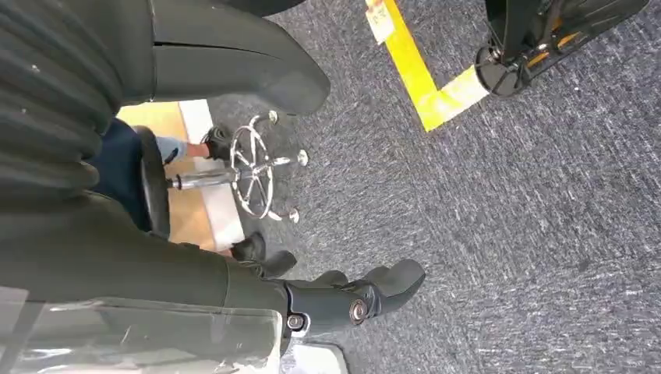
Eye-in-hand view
- How much larger is the depth of pixel (284, 160) than that of pixel (488, 122) in cm? Number only.
= 48.7
- what's the real distance pixel (488, 122) to pixel (636, 151)
Give it in cm. Number only.
= 20.7
- i need the depth for pixel (429, 30)
Give it in cm. Number only.
= 65.4
